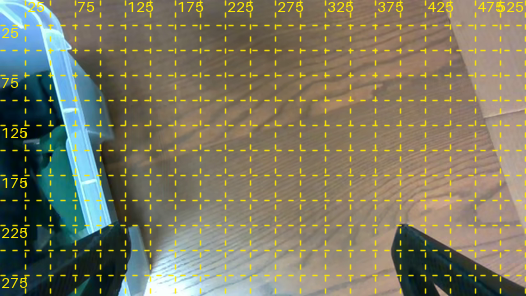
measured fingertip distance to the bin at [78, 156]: 14.9 cm
